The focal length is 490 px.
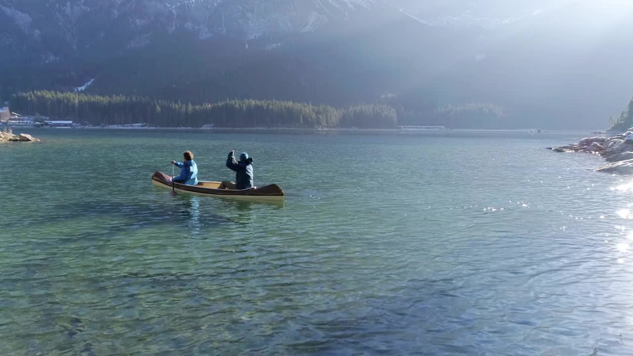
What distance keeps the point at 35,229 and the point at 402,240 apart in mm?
18056

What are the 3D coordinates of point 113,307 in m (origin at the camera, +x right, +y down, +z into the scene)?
(-6.00, 3.82, 14.48)

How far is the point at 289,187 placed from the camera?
41.3 meters

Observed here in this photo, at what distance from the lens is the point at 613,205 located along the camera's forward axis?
3319cm

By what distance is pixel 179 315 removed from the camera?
14.0 m

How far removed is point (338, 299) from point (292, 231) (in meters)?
9.75

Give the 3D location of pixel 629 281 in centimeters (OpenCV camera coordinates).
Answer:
(1117, 369, 1748)

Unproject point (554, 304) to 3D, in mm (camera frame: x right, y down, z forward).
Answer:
(7405, 3937, 15281)

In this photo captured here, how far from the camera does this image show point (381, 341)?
12.6 meters

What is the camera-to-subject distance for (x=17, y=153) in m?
72.4

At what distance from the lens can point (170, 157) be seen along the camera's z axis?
75125 mm

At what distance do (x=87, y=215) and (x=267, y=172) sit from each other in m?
26.4

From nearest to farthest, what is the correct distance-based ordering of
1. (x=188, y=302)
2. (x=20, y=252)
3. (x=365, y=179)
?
(x=188, y=302)
(x=20, y=252)
(x=365, y=179)

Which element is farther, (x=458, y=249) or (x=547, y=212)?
(x=547, y=212)

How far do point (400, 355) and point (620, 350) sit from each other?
562 cm

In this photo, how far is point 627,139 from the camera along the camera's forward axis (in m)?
72.2

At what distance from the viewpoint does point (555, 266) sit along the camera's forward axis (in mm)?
19328

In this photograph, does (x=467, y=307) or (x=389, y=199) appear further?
(x=389, y=199)

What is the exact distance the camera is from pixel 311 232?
2473cm

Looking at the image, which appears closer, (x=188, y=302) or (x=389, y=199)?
(x=188, y=302)

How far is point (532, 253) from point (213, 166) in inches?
1745

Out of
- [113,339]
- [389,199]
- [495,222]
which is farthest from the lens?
[389,199]

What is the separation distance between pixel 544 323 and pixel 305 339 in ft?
22.6
